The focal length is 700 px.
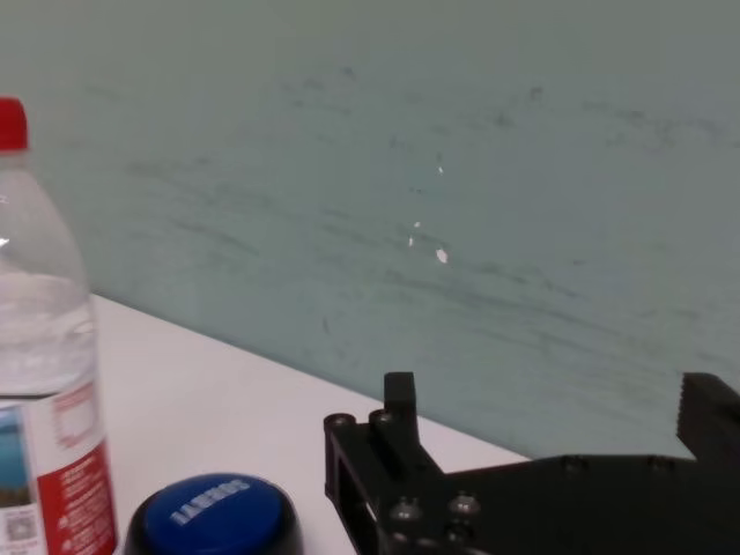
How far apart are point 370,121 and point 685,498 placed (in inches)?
16.37

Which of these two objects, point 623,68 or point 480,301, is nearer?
point 623,68

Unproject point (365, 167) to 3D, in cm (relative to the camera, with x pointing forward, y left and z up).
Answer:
(50.2, 1.0, 8.7)

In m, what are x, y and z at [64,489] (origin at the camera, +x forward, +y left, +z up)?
(0.276, 0.124, -0.079)

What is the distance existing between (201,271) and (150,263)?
8.0cm

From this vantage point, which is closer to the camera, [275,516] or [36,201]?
[36,201]

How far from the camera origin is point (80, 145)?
2.399ft

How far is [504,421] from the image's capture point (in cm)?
48.2

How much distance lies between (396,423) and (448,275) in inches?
13.72

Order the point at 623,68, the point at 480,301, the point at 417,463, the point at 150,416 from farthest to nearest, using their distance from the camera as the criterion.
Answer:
1. the point at 150,416
2. the point at 480,301
3. the point at 623,68
4. the point at 417,463

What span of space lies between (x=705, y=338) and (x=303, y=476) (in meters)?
0.252

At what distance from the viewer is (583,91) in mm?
393

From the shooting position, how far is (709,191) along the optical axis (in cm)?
36.6

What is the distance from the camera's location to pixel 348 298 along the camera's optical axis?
21.53 inches

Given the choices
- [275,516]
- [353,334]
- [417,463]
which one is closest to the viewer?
[417,463]

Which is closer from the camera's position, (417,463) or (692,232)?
(417,463)

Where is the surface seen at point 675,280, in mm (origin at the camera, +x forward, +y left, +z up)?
(388, -163, 4)

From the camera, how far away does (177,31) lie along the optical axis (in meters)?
0.594

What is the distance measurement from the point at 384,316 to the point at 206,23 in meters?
0.278

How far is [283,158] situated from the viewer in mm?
552

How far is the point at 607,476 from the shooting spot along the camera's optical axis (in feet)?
0.358

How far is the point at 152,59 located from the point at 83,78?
118 mm

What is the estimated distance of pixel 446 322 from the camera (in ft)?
1.616
